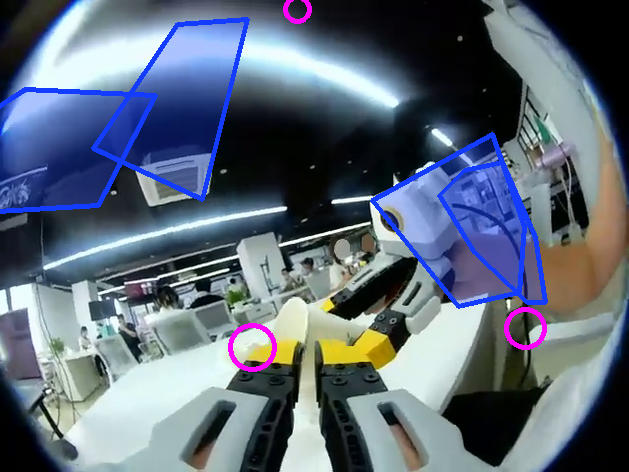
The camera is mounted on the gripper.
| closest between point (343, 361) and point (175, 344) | Point (343, 361). |
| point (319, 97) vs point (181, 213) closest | Point (319, 97). |
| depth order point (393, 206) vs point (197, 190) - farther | Point (197, 190). |
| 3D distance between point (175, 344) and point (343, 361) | 1.68 m. |
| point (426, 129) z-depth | 3.04 m. |
